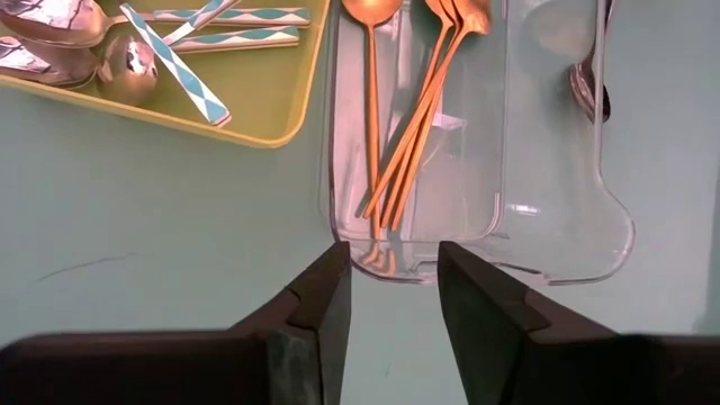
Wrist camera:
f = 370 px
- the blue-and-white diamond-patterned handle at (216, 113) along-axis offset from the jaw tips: 4.2 inches.
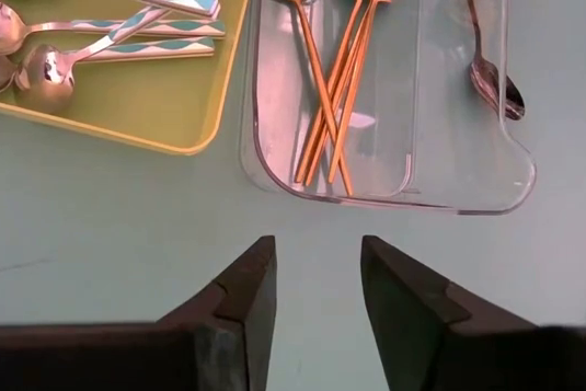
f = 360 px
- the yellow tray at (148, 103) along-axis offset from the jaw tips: 6.1 inches.
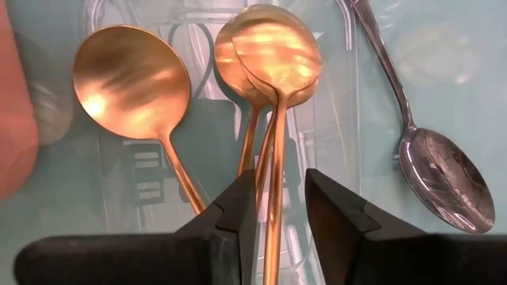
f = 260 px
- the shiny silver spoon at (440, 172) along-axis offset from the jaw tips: 1.7 inches.
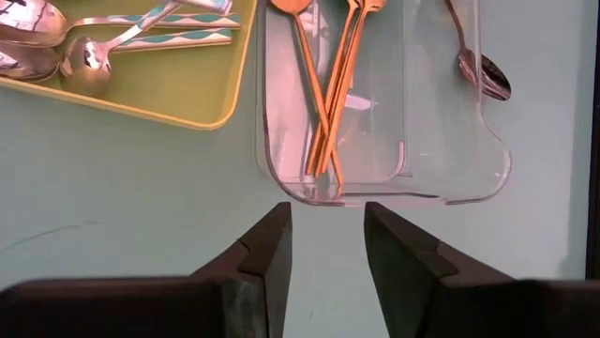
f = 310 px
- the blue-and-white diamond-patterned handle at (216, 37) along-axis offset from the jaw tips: 6.5 inches.
